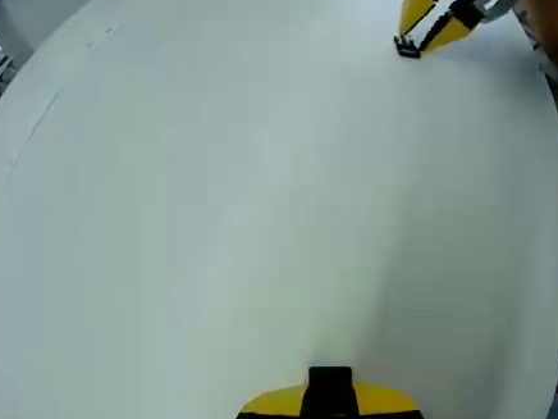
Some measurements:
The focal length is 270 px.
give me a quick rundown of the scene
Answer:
The view looks down on a mostly bare white tabletop with a curved edge on the left. Part of a yellow and black gripper shows at the bottom, and another yellow and black gripper-like tool is at the top right. A bit of grey background is visible in the top left corner.
Compute the norm of the vector from the surface at [247, 172] to the surface at [524, 281]. A rough figure will do. Spell it out.
Answer:
Seven inches.
Distance from camera to the white table at [222, 219]: does it exceed 2.8 inches? (Y/N)
Answer:
Y.
is the surface at [524, 281] behind the surface at [96, 199] depth-wise
(Y/N)
Answer:
N.
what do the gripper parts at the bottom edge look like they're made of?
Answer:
They look like plastic.
If I'm looking through this camera, how far away is the surface at [412, 187]? A rough figure will do. Spell it out.
Answer:
Six inches.
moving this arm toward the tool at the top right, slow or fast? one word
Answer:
Slow
